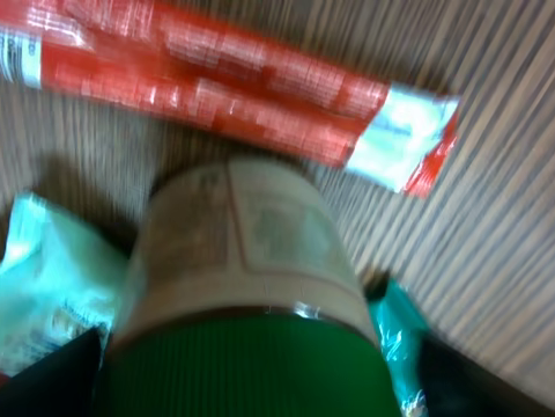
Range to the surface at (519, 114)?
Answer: 0.121 metres
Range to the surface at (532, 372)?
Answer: 0.225 metres
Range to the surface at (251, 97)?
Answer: 0.101 metres
